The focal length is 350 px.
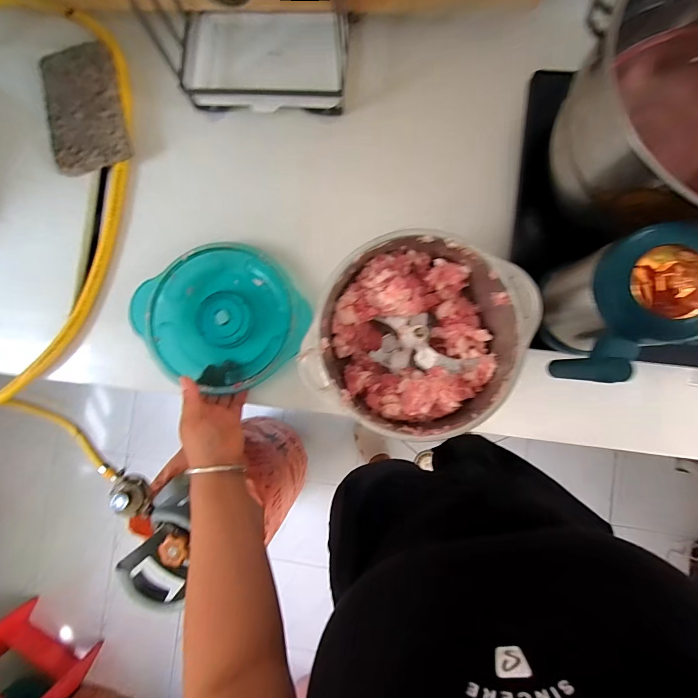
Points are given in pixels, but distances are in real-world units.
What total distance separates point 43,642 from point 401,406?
1922mm

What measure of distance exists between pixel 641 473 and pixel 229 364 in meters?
1.391

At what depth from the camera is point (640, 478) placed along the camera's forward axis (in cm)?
116.7

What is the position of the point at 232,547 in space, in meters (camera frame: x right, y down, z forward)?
(-0.125, 0.213, 0.371)

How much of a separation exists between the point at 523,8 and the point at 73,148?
657mm

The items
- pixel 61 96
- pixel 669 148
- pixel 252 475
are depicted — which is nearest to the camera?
pixel 669 148

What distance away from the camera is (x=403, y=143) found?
54.9 cm

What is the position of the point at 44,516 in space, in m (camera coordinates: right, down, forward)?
(-1.202, 0.660, 1.366)

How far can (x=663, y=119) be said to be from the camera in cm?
39.8

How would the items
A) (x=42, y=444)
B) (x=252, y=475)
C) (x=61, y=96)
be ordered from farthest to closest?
(x=42, y=444) → (x=252, y=475) → (x=61, y=96)

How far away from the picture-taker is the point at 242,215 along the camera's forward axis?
0.615 m

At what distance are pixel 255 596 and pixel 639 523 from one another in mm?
1381

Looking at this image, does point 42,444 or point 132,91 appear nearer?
point 132,91

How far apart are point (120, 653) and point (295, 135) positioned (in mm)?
1976

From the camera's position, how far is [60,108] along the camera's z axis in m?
0.513

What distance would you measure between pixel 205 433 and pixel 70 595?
1.623 metres

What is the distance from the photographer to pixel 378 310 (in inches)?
15.62

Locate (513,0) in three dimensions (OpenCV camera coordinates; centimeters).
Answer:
(21.0, -44.6, 44.2)

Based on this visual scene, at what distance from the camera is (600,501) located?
1250 millimetres

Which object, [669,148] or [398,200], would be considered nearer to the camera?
[669,148]

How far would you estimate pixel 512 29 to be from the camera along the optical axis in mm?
456

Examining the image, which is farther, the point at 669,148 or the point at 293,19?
the point at 293,19

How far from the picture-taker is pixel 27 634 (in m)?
1.343
